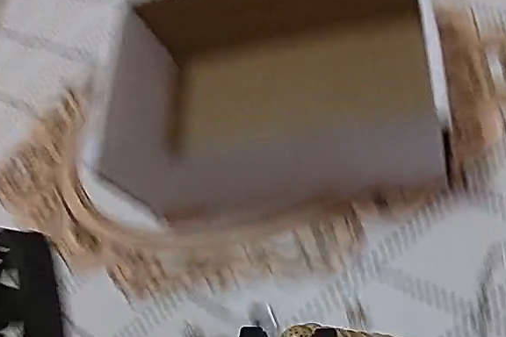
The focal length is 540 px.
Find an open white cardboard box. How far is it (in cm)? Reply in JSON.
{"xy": [283, 84], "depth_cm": 32.8}
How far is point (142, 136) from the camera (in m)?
0.316
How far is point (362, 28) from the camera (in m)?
0.325
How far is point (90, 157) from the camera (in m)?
0.272
